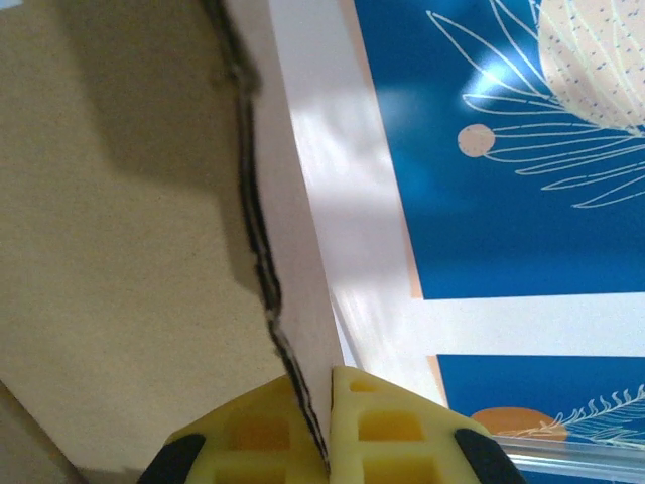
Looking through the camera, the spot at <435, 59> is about 0.362 m away.
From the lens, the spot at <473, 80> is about 0.365 m away.
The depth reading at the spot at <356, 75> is 0.388 m.
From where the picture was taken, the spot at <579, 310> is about 0.504 m away.
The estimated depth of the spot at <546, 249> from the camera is 0.460 m.
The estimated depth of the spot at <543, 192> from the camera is 0.417 m.
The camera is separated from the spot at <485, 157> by 0.409 m.
